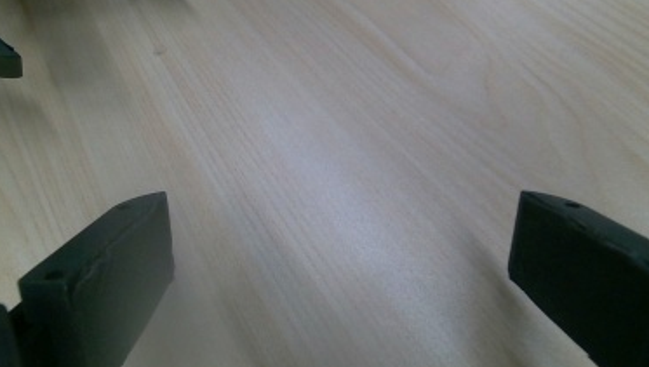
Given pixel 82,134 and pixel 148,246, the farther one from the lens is pixel 82,134.
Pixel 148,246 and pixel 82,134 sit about 88 mm from each other.
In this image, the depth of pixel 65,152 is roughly 135 mm.
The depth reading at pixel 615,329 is 68 mm.
